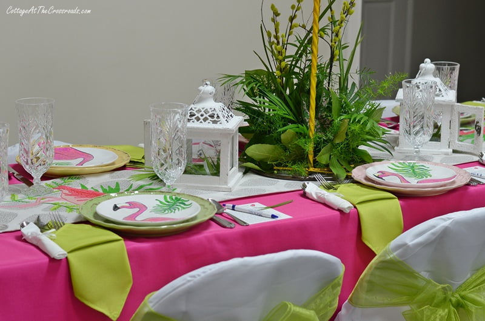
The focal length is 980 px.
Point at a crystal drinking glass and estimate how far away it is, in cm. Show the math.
Location: (36, 139)
Endpoints: (34, 98), (37, 195)
Size in the image = √((37 − 34)² + (195 − 98)²) = 97 px
Real size ≈ 21.3 cm
Depth = focal length × real size / size in the image = 980 × 21.3 / 97 = 215.2 cm
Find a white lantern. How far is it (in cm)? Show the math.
Location: (211, 145)
Endpoints: (207, 80), (211, 189)
Size in the image = √((211 − 207)² + (189 − 80)²) = 109 px
Real size ≈ 25.1 cm
Depth = focal length × real size / size in the image = 980 × 25.1 / 109 = 225.7 cm
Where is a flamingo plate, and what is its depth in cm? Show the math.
Location: (150, 209)
Endpoints: (96, 211), (205, 206)
Size in the image = √((205 − 96)² + (211 − 206)²) = 109 px
Real size ≈ 22.3 cm
Depth = focal length × real size / size in the image = 980 × 22.3 / 109 = 200.5 cm
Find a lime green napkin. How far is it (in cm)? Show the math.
Location: (97, 266)
Endpoints: (76, 224), (119, 315)
Size in the image = √((119 − 76)² + (315 − 224)²) = 101 px
Real size ≈ 18.9 cm
Depth = focal length × real size / size in the image = 980 × 18.9 / 101 = 183.4 cm
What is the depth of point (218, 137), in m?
2.237
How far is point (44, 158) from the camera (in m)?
2.157
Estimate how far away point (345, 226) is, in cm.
209.9
